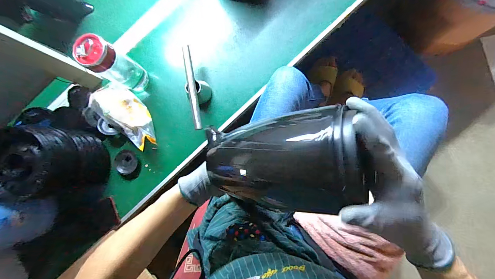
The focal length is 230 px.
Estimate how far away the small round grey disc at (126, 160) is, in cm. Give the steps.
Endpoints: (126, 149), (126, 175)
Real size ≈ 6.6 cm
Size in pixels = 175 - 149 = 26 px
Depth = focal length * real size / size in pixels = 230 * 6.6 / 26 = 58.4 cm
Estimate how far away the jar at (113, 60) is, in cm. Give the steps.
Endpoints: (74, 42), (148, 83)
Real size ≈ 19.1 cm
Size in pixels = sqrt((148 - 74)^2 + (83 - 42)^2) = 85 px
Depth = focal length * real size / size in pixels = 230 * 19.1 / 85 = 51.7 cm
